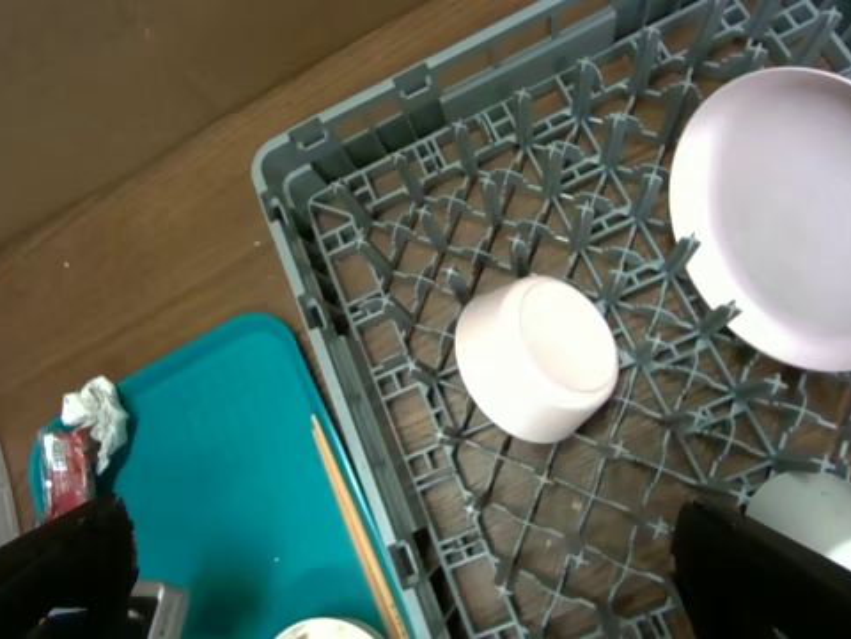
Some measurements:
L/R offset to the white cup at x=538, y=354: Right by 8.3 cm.
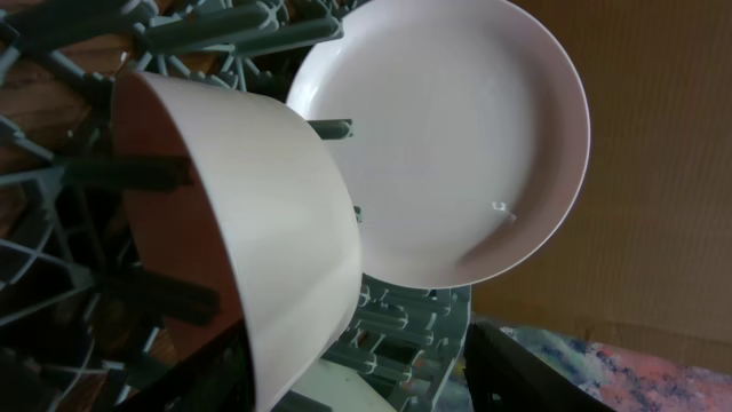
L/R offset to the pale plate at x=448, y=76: Right by 5.1 cm.
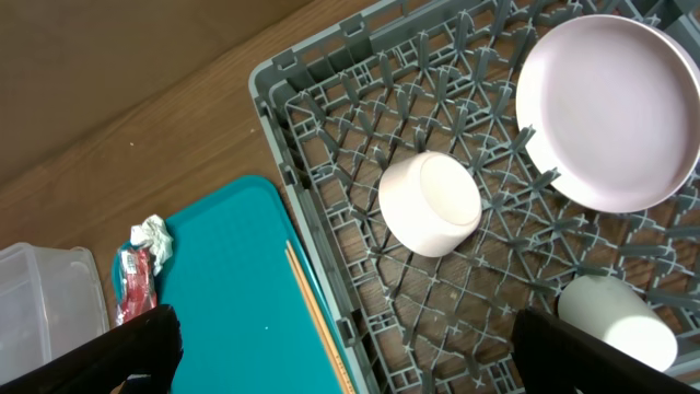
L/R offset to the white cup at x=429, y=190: Right by 8.1 cm.
